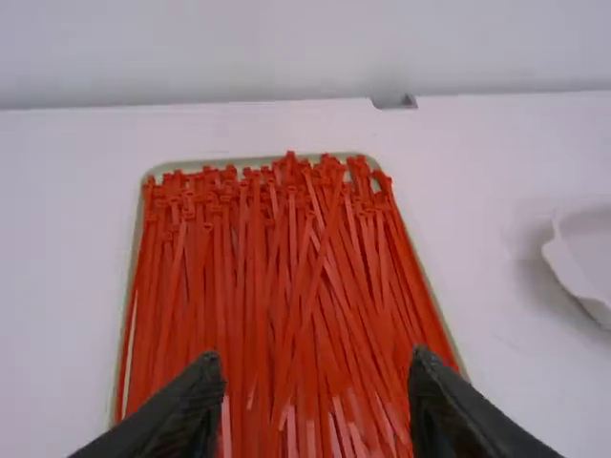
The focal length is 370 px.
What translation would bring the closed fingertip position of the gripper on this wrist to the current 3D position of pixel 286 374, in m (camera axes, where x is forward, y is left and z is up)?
(0.174, 0.020, -0.068)

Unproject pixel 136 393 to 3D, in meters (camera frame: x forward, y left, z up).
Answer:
(0.258, 0.124, -0.113)

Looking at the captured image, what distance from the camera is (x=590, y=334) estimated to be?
0.33m

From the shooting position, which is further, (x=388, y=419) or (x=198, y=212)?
(x=198, y=212)

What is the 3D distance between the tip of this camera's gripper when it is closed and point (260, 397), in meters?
0.19

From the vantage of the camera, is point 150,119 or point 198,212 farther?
point 150,119

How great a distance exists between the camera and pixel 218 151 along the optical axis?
440mm

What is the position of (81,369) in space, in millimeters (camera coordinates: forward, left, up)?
(273, 172, -101)

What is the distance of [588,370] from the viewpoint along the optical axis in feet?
1.01

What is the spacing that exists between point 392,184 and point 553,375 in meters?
0.24

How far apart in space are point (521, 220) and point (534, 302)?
0.10 meters

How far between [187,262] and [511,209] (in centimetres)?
35.1

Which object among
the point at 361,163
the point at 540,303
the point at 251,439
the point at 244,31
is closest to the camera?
the point at 251,439

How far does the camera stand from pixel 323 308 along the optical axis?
0.30 metres

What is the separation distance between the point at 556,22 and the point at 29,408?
746 millimetres

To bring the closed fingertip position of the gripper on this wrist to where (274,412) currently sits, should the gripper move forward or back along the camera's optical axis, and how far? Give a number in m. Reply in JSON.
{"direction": "forward", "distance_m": 0.159}

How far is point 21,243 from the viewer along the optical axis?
0.34 meters

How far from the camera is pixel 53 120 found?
45.0 cm

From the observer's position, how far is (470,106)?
551mm

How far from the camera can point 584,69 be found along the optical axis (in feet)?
1.98

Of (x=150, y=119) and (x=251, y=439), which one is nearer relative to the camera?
(x=251, y=439)

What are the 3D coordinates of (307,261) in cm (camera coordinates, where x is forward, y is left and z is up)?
(33.3, 0.5, -2.6)

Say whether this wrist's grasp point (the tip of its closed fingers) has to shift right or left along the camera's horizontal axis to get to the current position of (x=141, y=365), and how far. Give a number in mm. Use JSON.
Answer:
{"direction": "left", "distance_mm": 126}

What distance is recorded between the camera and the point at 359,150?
1.519 ft

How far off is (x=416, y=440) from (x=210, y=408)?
0.05 m

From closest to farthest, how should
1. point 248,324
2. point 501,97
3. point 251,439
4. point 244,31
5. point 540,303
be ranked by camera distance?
1. point 251,439
2. point 248,324
3. point 540,303
4. point 244,31
5. point 501,97

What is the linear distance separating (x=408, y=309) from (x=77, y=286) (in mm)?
282
